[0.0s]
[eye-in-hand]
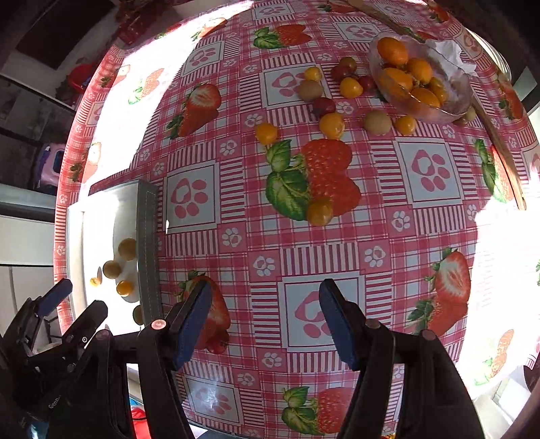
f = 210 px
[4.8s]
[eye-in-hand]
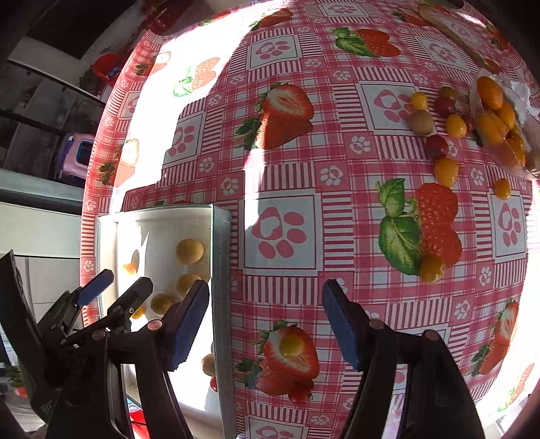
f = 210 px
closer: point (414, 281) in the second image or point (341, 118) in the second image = point (414, 281) in the second image
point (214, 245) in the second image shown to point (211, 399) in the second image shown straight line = 0.191m
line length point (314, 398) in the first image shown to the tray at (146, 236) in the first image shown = 0.244m
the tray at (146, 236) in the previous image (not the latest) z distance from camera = 0.196m
